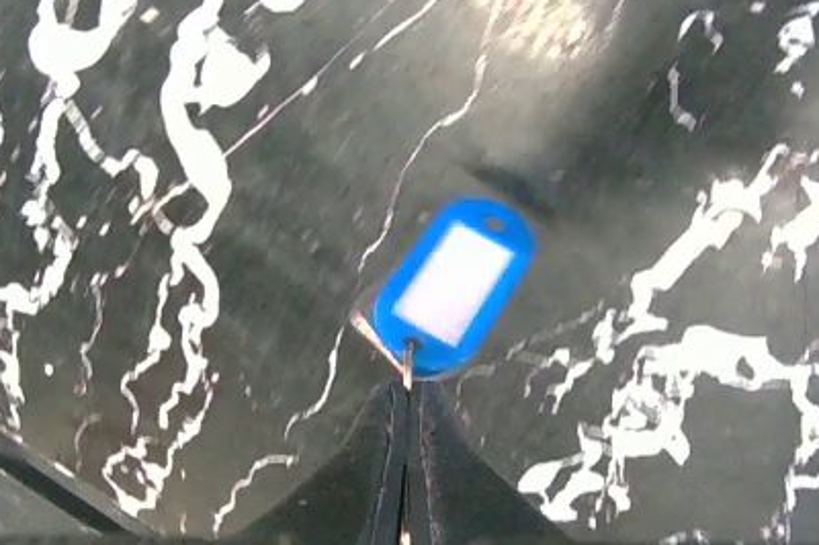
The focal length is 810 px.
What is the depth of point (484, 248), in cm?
16.0
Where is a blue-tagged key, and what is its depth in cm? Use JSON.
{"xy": [445, 296], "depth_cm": 15.8}
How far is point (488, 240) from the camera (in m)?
0.161
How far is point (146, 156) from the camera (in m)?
0.218
